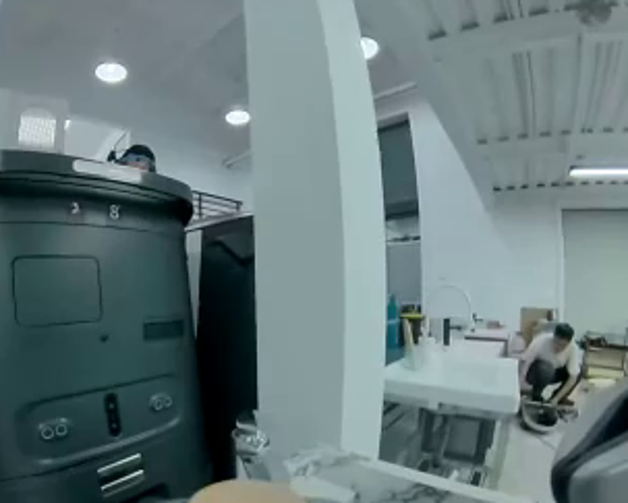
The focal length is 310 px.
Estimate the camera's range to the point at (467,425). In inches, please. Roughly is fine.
62
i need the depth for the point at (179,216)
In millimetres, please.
709
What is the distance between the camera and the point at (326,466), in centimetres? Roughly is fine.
43
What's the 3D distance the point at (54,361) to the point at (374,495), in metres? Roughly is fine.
0.57
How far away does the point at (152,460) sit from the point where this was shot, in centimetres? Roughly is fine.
49
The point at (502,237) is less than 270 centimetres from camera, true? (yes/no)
no
